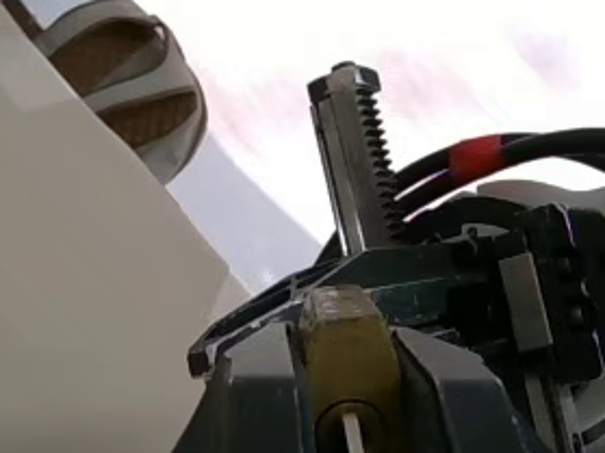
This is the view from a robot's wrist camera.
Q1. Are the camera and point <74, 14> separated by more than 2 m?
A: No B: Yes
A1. A

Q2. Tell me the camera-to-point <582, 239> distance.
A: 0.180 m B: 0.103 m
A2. A

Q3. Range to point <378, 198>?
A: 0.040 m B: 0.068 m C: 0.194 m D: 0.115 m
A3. C

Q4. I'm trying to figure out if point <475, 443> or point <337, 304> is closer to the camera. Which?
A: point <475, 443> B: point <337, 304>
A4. A

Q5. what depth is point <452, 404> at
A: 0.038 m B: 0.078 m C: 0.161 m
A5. B

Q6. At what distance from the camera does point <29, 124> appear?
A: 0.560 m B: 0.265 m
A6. A

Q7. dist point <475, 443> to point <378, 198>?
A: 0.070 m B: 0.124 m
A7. B

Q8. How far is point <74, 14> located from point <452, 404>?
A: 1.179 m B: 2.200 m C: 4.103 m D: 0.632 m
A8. A

